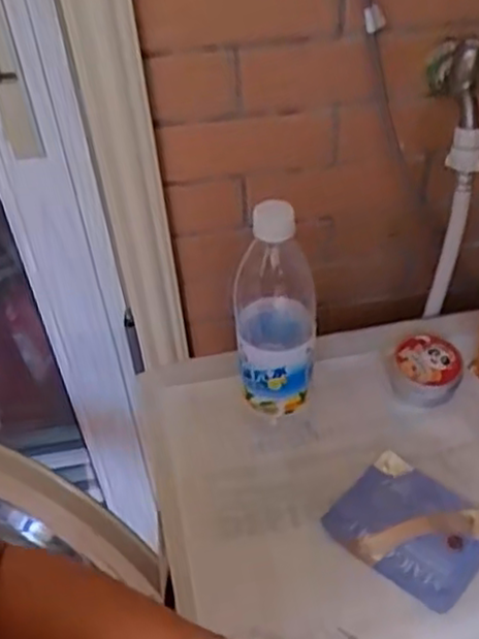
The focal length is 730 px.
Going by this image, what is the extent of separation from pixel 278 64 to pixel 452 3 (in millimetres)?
182

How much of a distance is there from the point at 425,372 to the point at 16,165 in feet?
1.667

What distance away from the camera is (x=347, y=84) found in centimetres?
78.2

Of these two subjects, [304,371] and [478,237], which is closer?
[304,371]

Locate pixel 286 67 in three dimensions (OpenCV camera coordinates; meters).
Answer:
(0.049, -0.249, 0.757)

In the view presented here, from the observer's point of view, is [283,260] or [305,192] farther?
[305,192]

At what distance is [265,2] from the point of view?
712mm

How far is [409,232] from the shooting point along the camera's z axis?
0.912 meters

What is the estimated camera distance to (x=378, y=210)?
0.882m

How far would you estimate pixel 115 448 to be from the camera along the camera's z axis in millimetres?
1212

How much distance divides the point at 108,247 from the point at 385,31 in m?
0.427

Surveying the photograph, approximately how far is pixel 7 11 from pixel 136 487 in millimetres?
765

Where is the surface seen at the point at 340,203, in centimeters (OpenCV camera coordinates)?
(12.0, -13.3, 86.6)

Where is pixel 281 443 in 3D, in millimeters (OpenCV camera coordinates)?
(41, 119, 684)

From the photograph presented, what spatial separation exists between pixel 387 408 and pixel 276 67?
1.170 feet

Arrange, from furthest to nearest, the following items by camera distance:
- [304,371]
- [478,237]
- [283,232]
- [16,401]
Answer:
1. [16,401]
2. [478,237]
3. [304,371]
4. [283,232]

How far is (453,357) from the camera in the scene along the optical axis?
720 millimetres

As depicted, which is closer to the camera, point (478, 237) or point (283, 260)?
point (283, 260)

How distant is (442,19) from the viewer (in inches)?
29.50

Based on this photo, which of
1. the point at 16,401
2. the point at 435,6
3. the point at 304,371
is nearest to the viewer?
the point at 304,371

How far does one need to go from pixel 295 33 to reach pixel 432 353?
34.0 cm

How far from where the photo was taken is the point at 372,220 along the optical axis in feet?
2.930

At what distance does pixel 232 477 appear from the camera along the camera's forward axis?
64.8cm
